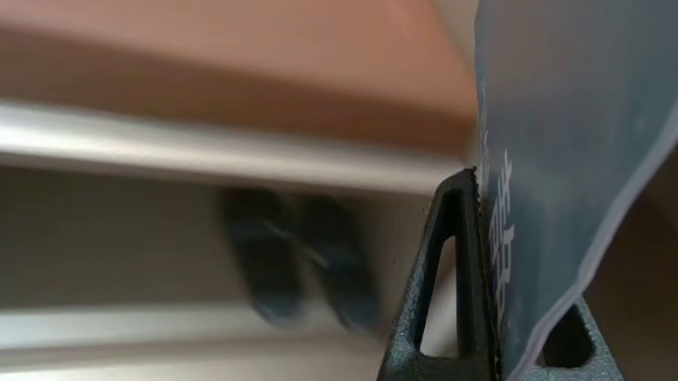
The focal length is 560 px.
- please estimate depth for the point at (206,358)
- around 89.6 cm
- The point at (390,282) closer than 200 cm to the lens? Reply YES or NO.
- YES
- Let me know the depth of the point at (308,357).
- around 95.6 cm
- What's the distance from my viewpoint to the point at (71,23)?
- around 53.7 cm
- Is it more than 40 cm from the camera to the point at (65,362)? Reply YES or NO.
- YES
